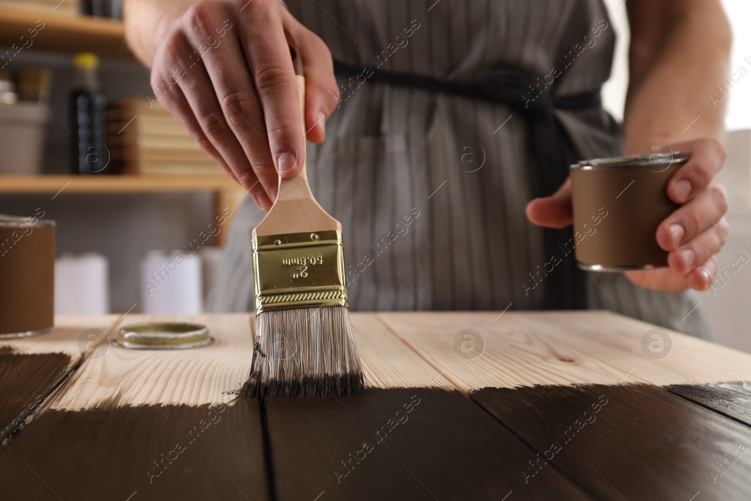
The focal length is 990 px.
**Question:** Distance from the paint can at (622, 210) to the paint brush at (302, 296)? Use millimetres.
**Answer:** roughly 229 millimetres

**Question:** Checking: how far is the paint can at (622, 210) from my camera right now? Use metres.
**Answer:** roughly 0.655 metres

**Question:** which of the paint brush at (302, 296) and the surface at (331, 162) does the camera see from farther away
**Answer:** the surface at (331, 162)

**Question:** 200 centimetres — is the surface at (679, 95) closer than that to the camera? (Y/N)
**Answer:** Y

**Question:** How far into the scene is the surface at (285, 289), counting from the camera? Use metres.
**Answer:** roughly 0.568 metres

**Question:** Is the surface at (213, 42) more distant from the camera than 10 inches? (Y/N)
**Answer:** Y

